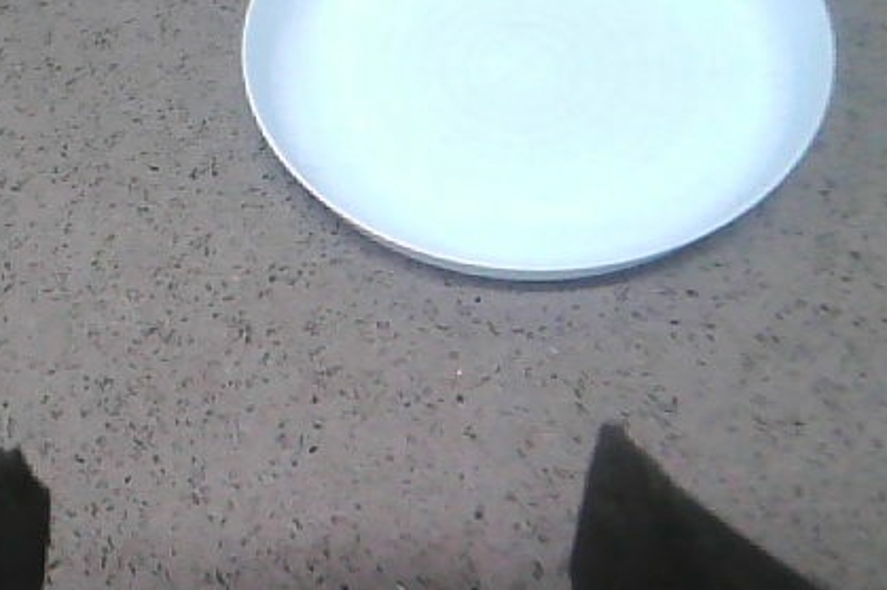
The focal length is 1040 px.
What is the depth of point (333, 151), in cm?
33.3
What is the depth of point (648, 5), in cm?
35.9
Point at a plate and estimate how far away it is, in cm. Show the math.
Pixel: (542, 60)
Edge pixels: (244, 60), (833, 60)
Apparent size = 833 - 244 = 589 px
True size ~ 18.0 cm
Depth = focal length * true size / apparent size = 1040 * 18.0 / 589 = 31.8 cm
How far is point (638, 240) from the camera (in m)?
0.304
